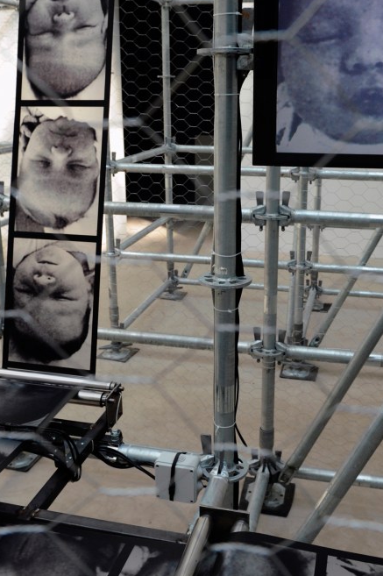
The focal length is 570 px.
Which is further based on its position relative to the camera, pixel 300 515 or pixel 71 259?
pixel 300 515

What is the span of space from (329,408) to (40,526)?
22.1 inches

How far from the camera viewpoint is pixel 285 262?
7.94 feet

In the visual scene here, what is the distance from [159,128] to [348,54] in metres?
3.28

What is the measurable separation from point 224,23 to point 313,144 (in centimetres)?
22

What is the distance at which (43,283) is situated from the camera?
1291 millimetres

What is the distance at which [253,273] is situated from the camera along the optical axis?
3340mm

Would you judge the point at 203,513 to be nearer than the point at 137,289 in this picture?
Yes

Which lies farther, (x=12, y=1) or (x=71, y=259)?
(x=12, y=1)

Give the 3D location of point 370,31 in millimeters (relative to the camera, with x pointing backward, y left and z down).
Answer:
(-782, -254, -365)

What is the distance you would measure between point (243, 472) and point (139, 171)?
1528mm

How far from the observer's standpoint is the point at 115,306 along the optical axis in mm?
2439

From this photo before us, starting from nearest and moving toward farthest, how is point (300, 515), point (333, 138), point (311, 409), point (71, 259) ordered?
point (333, 138), point (71, 259), point (300, 515), point (311, 409)

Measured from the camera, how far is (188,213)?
1.31 m

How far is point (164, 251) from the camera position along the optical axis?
368 centimetres

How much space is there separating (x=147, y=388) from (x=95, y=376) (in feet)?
2.84

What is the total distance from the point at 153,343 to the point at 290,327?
0.76 metres

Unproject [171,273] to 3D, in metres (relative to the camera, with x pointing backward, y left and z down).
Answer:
(-3.03, 0.10, -0.08)

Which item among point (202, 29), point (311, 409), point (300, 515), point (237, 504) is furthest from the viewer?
point (202, 29)

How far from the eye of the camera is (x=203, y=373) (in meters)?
2.25

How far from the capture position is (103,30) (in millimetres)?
1203

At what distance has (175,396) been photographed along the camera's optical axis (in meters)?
2.07

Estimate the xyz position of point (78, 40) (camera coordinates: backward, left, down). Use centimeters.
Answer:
(-121, 24, -53)
